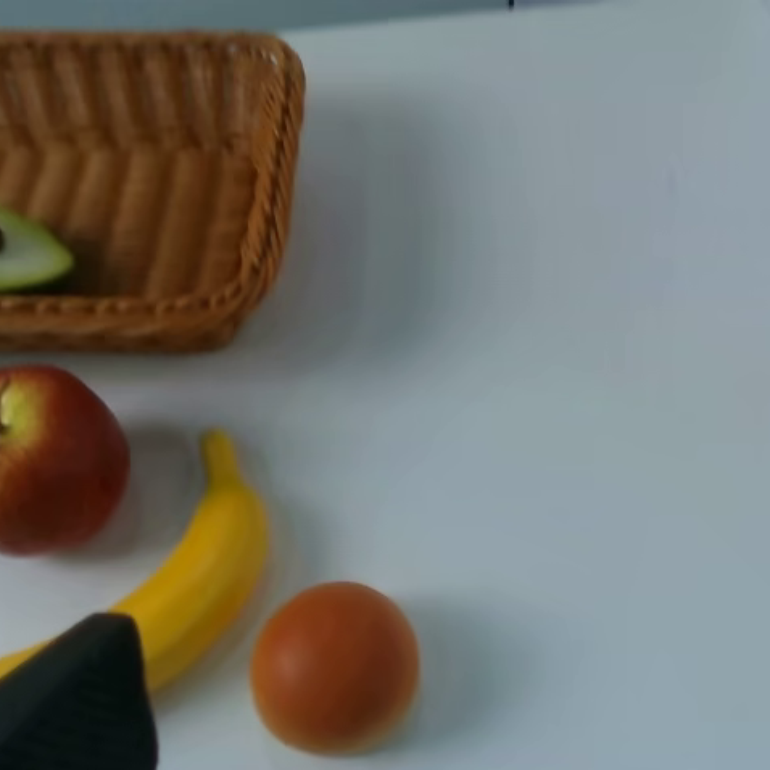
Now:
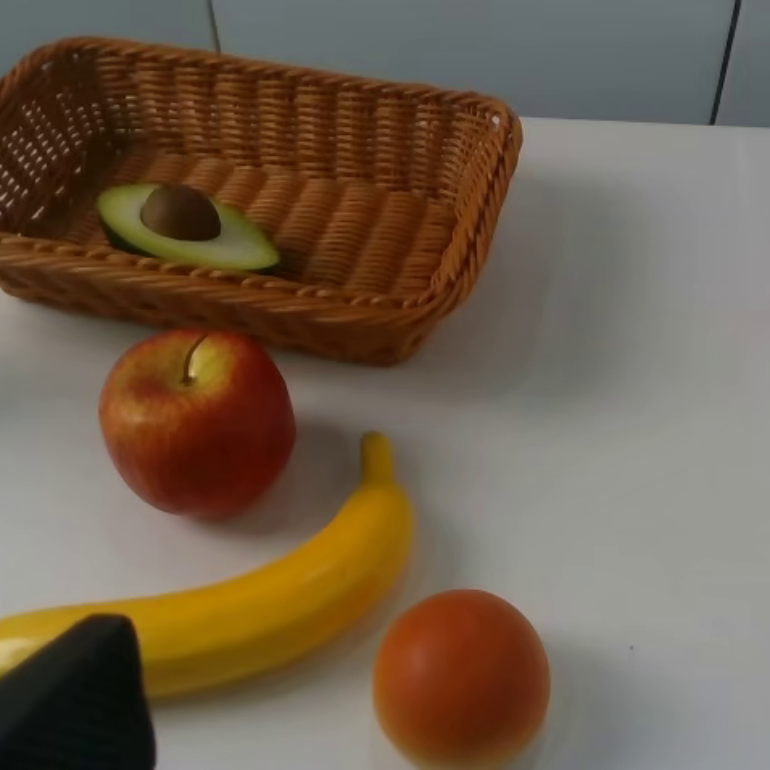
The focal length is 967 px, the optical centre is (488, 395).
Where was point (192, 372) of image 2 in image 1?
[5, 420]
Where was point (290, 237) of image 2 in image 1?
[82, 226]
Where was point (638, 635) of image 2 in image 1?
[497, 578]
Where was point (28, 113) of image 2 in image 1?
out of view
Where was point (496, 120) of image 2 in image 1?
[274, 59]
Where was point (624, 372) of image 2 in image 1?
[451, 311]
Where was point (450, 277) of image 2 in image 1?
[253, 263]
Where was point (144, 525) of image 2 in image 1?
out of view
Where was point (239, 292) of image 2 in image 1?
[35, 320]
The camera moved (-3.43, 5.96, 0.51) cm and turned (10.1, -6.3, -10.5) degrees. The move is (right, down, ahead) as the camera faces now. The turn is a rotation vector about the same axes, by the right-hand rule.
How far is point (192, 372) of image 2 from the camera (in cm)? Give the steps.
Same point in image 1: (5, 420)
Lens distortion: small
Without the rotation = (5, 420) rotated by (-10.1, 6.3, 10.5) degrees = (114, 510)
Shift in y = 510 − 372 = 138 px
Pixels from centre = 510 − 395 = 115 px
Depth = (focal length × move down − pixels from centre × move ahead) / shift = (967 × 5.96 − 115 × 0.51) / 138 = (5763.32 − 58.65) / 138 = 5704.67 / 138 = 41.3 cm
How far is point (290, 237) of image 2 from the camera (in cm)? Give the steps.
Same point in image 1: (82, 226)
Lens distortion: small
Without the rotation = (82, 226) rotated by (-10.1, 6.3, 10.5) degrees = (228, 343)
Shift in y = 343 − 237 = 106 px
Pixels from centre = 343 − 395 = -52 px
Depth = (focal length × move down − pixels from centre × move ahead) / shift = (967 × 5.96 − (-52) × 0.51) / 106 = (5763.32 − (-26.52)) / 106 = 5789.84 / 106 = 54.6 cm
